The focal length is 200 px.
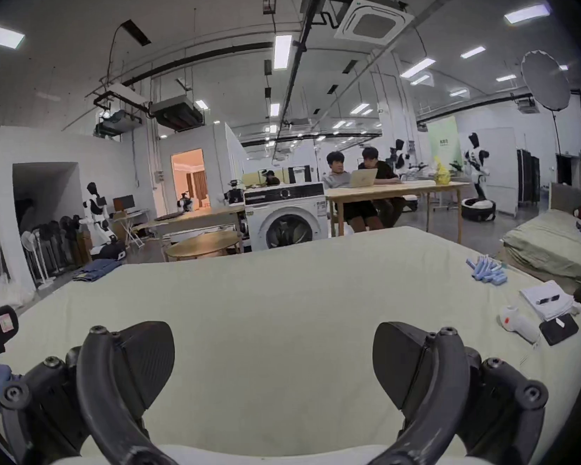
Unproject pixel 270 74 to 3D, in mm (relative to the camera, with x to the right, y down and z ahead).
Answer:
(-606, -5936, 5982)

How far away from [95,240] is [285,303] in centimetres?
415.1

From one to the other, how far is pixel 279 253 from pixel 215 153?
5867 mm

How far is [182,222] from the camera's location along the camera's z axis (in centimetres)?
139.8

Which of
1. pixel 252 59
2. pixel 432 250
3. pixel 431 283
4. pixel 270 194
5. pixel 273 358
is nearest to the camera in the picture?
pixel 273 358

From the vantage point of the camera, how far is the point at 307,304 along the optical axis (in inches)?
19.34

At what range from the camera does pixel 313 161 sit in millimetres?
7774

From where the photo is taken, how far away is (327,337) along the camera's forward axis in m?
0.369

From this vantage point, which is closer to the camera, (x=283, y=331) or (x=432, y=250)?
(x=283, y=331)

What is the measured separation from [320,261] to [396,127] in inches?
260.03

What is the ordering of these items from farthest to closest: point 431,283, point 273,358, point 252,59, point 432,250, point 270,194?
1. point 252,59
2. point 270,194
3. point 432,250
4. point 431,283
5. point 273,358

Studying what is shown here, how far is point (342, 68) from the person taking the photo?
590.1cm

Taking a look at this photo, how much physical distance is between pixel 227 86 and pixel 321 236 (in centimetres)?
785.3

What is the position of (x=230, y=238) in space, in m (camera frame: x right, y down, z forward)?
(-0.557, 0.058, 1.798)

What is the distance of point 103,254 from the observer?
2421 millimetres

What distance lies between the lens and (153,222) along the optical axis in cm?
142.6

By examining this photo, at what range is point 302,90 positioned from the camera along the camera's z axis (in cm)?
756.5

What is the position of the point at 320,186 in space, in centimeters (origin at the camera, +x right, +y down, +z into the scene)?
(22.0, -32.6, 140.7)

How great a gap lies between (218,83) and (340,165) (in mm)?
6750

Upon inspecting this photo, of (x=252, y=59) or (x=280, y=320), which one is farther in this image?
(x=252, y=59)

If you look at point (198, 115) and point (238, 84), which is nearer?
point (198, 115)

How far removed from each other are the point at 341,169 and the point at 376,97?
20.490ft

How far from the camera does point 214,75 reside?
17.056 ft
